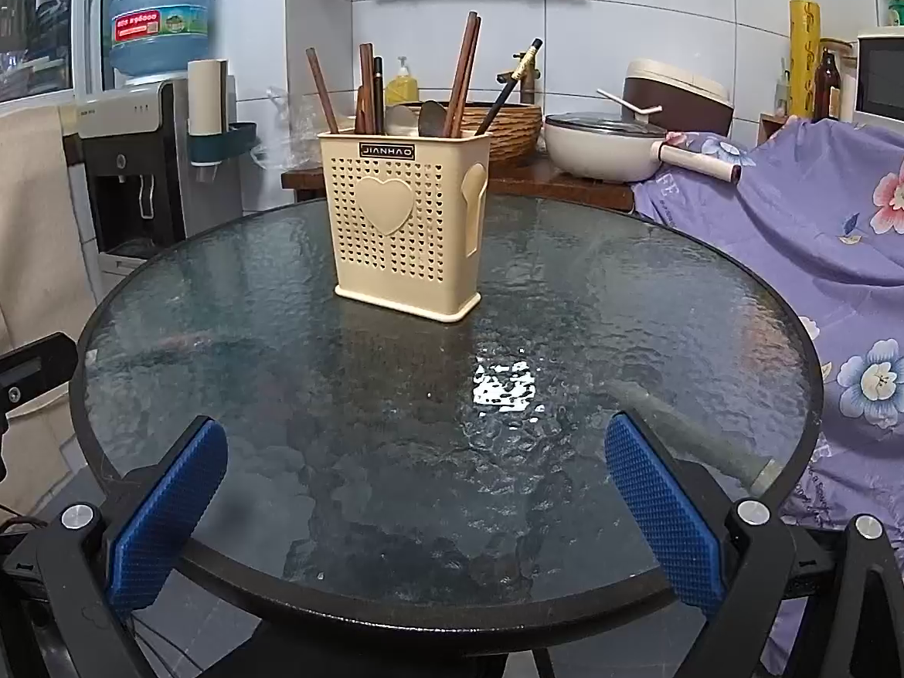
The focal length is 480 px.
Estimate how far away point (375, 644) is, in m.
0.159
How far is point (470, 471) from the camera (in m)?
0.250
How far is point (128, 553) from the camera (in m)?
0.062
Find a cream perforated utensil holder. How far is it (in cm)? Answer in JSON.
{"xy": [407, 201], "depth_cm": 37.9}
